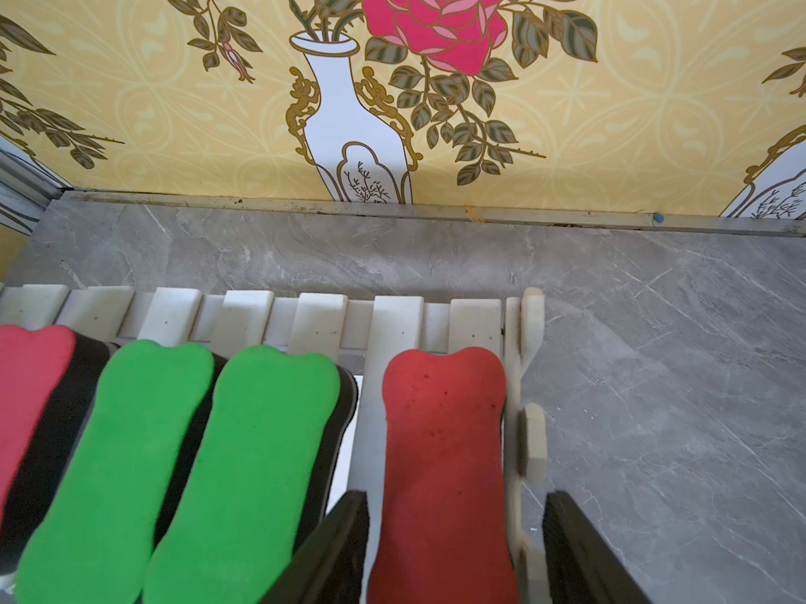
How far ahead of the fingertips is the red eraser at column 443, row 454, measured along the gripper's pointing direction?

~0.6 cm

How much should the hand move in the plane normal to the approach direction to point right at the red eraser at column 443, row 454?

0.2 cm left, 1.2 cm up

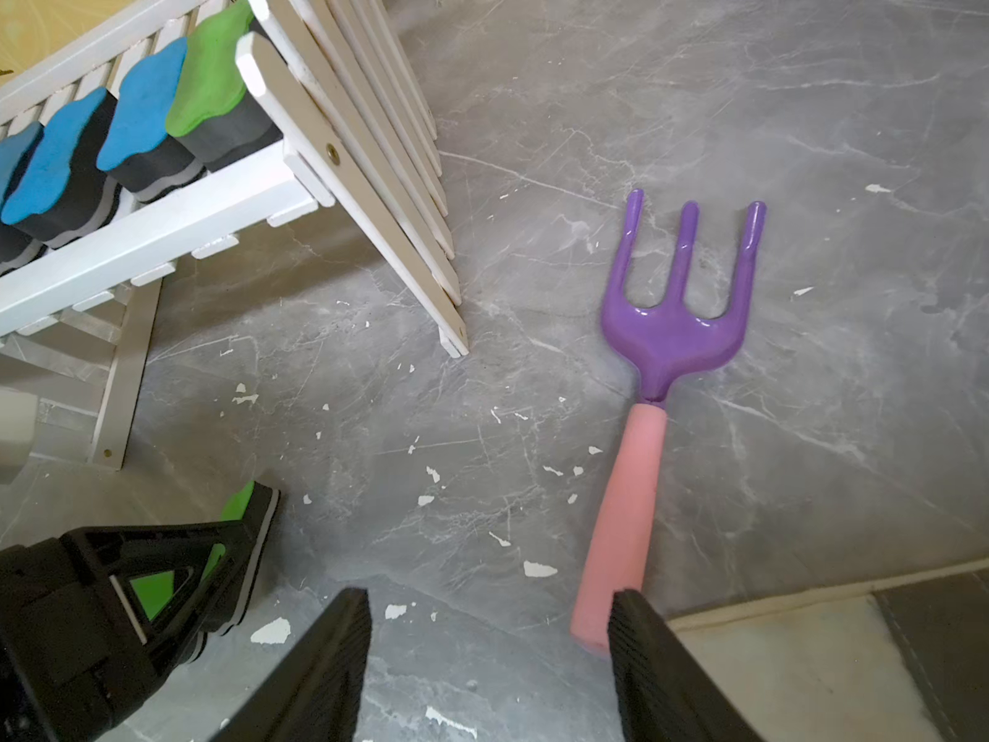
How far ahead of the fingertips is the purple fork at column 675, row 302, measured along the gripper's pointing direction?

~15.6 cm

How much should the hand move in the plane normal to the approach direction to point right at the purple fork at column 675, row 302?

10.3 cm right, 1.9 cm up

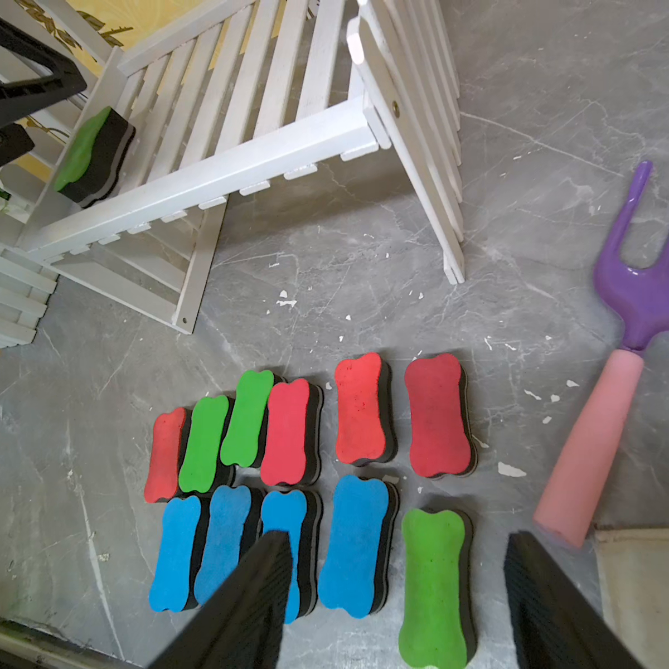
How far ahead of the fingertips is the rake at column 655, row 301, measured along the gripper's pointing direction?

~14.4 cm

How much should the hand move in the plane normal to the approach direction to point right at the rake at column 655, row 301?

15.3 cm right, 0.8 cm up

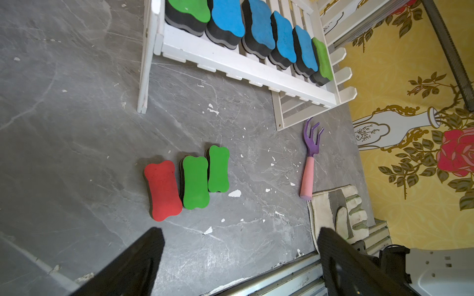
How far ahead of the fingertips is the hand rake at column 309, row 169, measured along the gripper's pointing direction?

~27.1 cm

